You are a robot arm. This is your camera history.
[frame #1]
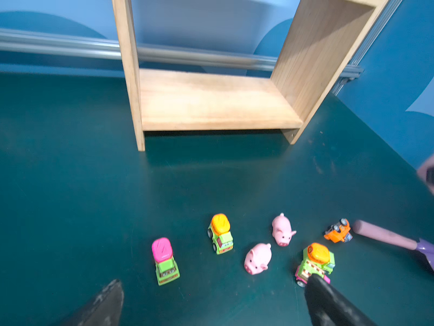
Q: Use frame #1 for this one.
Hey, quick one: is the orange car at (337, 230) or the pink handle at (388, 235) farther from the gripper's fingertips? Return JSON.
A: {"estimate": "pink handle"}
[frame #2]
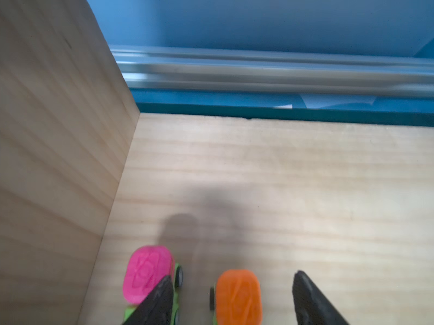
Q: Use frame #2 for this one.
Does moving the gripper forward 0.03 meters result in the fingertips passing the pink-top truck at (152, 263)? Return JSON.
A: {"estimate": true}
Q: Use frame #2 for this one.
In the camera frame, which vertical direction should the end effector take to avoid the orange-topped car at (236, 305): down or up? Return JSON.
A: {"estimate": "up"}
